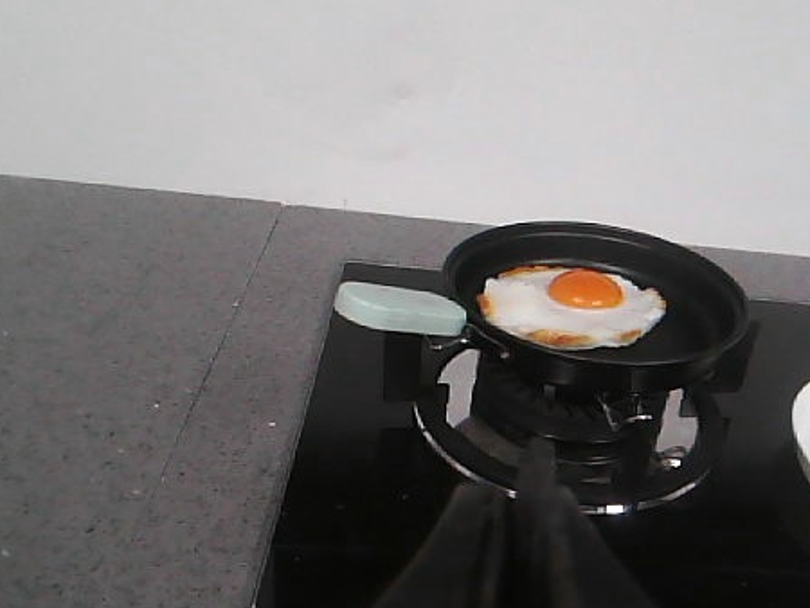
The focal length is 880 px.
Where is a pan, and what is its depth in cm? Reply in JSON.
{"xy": [702, 324], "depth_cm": 48.2}
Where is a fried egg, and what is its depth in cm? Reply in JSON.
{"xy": [558, 306], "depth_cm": 47.3}
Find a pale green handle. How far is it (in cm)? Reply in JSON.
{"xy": [382, 306], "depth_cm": 36.7}
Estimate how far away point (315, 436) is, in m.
0.473
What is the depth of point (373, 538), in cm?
41.4
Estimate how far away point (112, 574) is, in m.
0.382
